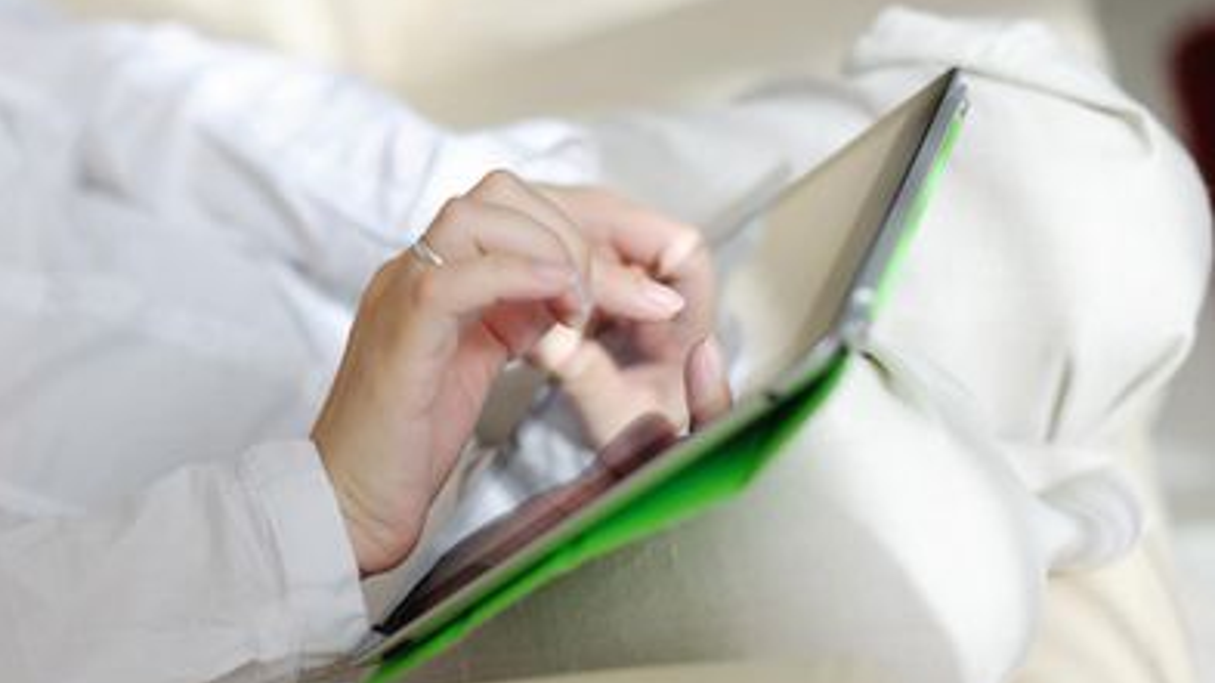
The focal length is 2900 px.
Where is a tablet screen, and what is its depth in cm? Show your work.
Location: (758, 329)
Edges: (387, 632), (944, 88)
Apparent size = sqrt((944 - 387)^2 + (632 - 88)^2) = 779 px
Real size ≈ 25.6 cm
Distance = focal length * real size / apparent size = 2900 * 25.6 / 779 = 95.3 cm
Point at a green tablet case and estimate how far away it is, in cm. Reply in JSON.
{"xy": [678, 486], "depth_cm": 79.7}
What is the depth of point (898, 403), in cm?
93.3
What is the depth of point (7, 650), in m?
0.898
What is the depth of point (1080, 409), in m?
1.070
